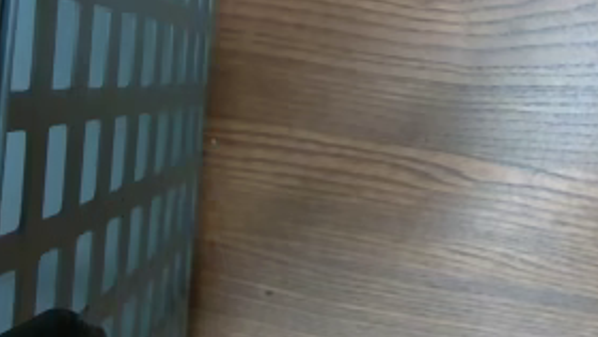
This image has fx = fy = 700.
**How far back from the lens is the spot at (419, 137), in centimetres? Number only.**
40.6

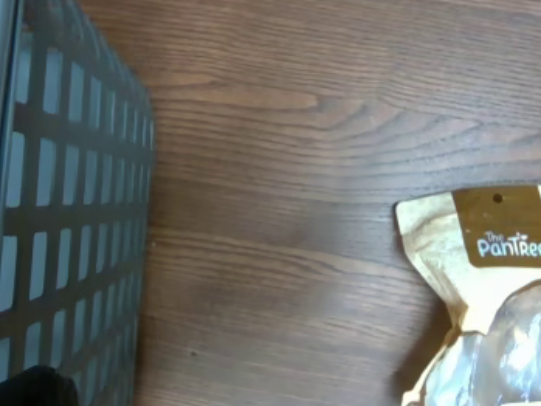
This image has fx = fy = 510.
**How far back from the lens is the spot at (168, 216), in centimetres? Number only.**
42.2

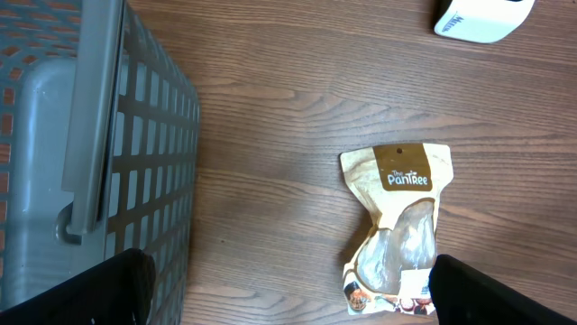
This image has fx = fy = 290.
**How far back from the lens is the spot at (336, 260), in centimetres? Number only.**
41.4

